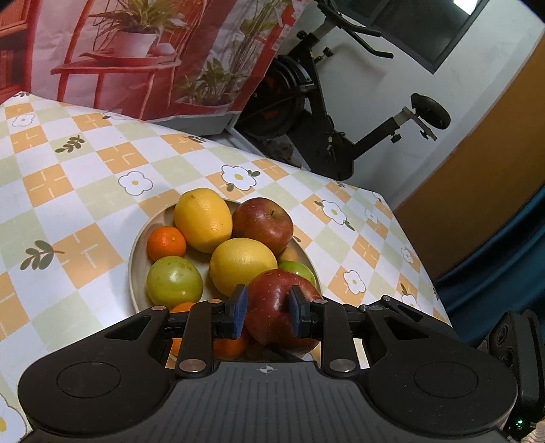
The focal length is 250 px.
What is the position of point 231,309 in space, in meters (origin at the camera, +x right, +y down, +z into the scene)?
(-0.016, 0.035, 0.108)

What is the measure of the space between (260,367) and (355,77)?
1517 mm

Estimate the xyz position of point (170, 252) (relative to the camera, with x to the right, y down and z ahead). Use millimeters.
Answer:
(-84, 19, 209)

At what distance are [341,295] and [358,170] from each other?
49.87 inches

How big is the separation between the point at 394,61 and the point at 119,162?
1408 millimetres

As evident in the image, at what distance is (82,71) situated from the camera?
1.505 ft

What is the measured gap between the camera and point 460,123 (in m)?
0.96

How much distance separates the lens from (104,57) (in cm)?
47.8

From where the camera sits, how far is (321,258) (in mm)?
348

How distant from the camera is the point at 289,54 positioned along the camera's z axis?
3.528ft

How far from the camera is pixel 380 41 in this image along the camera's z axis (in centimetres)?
100.0

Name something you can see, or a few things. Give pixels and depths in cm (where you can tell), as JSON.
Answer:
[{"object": "dark red apple", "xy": [278, 308], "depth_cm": 15.2}, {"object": "beige plate", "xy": [136, 269], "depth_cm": 19.3}, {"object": "exercise bike", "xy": [327, 112]}]

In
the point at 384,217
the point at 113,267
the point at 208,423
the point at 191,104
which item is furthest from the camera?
the point at 191,104

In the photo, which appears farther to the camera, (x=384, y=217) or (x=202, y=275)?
(x=384, y=217)

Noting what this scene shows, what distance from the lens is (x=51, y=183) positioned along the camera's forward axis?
20.7 centimetres

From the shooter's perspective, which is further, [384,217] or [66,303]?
[384,217]

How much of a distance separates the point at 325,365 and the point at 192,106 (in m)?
1.09

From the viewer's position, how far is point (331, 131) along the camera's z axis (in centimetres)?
97.9
